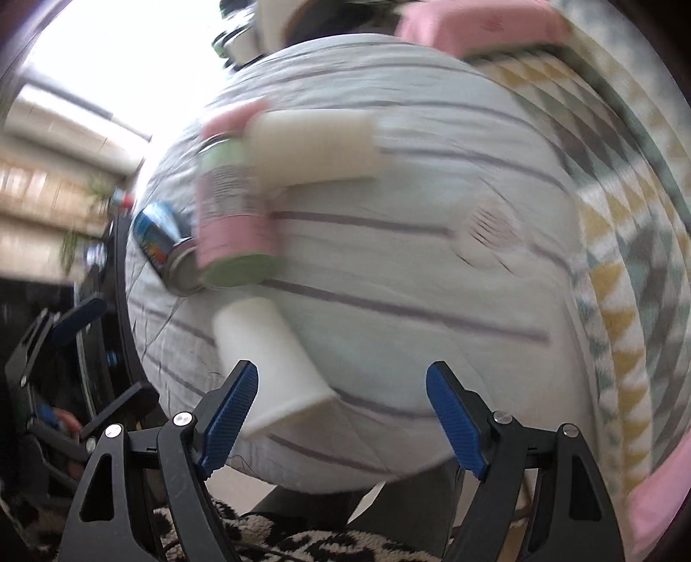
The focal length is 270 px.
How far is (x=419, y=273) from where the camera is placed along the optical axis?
17.5 centimetres

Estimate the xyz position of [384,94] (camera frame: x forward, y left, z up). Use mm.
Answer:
(197, -41, 190)

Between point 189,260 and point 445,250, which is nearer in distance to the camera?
point 445,250

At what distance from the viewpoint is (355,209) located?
19.5cm

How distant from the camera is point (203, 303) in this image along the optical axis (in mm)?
242

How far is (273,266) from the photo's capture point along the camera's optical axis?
20.6 centimetres

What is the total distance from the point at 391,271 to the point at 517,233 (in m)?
0.10

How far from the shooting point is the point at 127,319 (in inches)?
47.08

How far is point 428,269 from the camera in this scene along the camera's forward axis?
0.567 feet

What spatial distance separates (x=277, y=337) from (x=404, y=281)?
0.309ft

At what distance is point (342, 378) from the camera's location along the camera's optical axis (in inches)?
7.32

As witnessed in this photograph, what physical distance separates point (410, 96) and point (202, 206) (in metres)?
0.20

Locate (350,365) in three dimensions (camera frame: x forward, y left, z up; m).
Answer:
(0.185, -0.007, -0.049)

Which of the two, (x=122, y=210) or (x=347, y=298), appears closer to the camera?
(x=347, y=298)

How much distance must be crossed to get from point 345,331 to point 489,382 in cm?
10.8

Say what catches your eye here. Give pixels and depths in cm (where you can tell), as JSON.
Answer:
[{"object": "white paper cup", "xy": [270, 359], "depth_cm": 16.3}, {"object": "round table", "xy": [432, 302], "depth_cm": 17.0}, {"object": "patterned rug", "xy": [626, 215]}, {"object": "pink cushion", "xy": [475, 21]}]

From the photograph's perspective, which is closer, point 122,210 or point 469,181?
point 469,181

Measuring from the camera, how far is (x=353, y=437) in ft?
0.59
